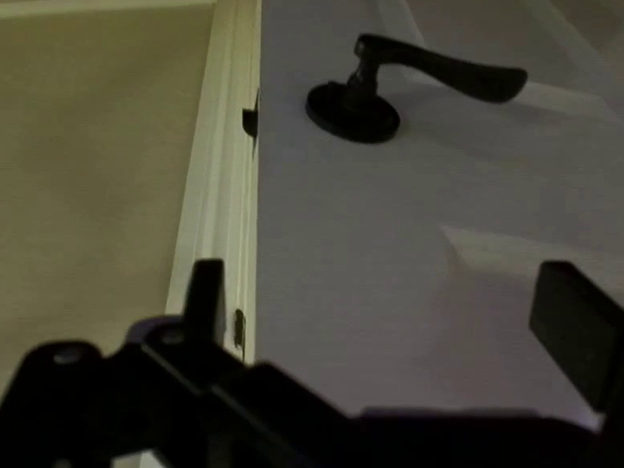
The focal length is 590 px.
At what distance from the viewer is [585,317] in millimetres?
140

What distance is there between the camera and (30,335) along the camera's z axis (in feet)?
1.62

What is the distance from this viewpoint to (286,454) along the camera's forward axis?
0.08 m

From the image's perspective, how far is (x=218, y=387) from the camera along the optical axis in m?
0.09

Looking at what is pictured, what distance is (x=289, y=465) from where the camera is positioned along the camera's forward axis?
0.08m

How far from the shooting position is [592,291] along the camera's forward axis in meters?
0.14

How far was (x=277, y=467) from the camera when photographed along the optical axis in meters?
0.08
